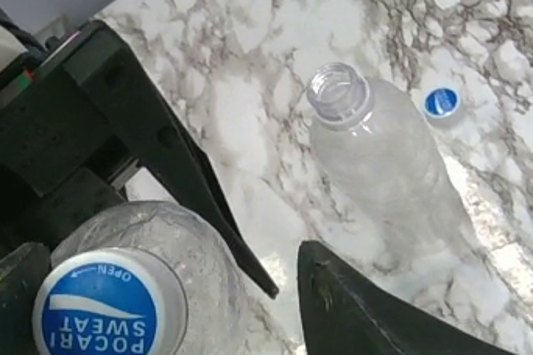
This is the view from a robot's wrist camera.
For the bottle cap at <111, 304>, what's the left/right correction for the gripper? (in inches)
0.5 inches left
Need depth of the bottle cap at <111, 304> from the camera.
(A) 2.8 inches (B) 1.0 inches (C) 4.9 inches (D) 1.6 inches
(C)
